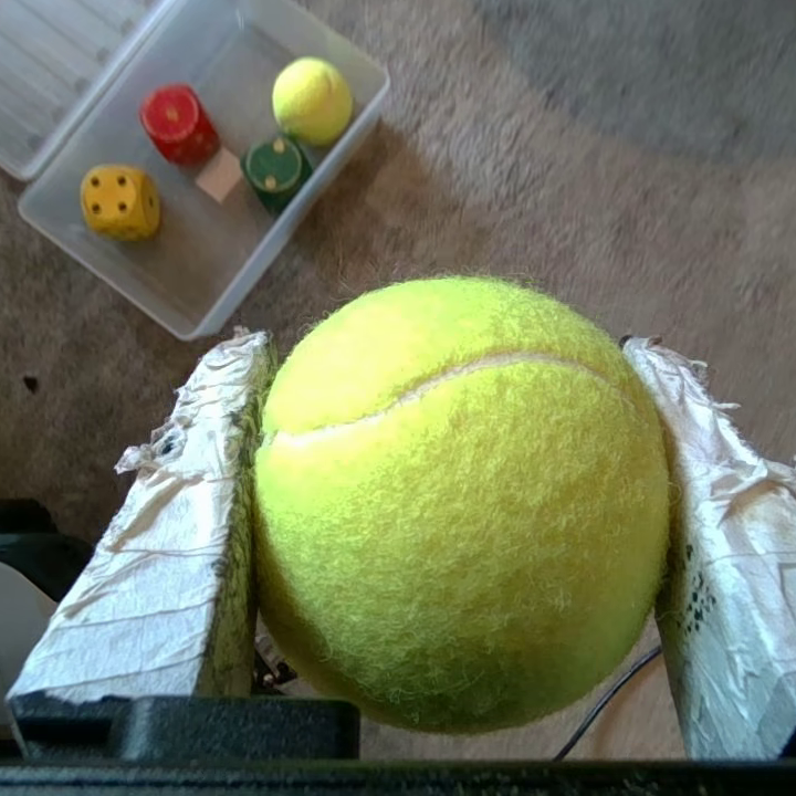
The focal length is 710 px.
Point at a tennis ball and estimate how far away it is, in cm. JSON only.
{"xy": [312, 101], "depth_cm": 57.8}
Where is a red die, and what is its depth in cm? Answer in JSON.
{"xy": [175, 119], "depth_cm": 58.9}
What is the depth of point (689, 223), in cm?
62.5
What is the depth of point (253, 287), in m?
0.64
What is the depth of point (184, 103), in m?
0.59
